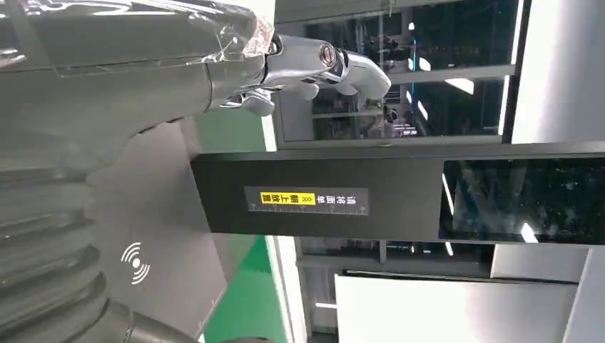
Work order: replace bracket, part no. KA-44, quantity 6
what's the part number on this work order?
The part number is KA-44.
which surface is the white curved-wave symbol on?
It's on the flat grey surface next to the robot's arm.
What is the distance between the camera and pixel column 302, row 182? Answer in millimetres.
502 mm
For this image, determine the depth of the black post at column 313, row 189. Answer in millimetres.
503 mm
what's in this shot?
A sideways wrist-camera view of a grey robot arm with a metallic hand near a dark panel that has a yellow label and a glossy black section, with glass windows behind.
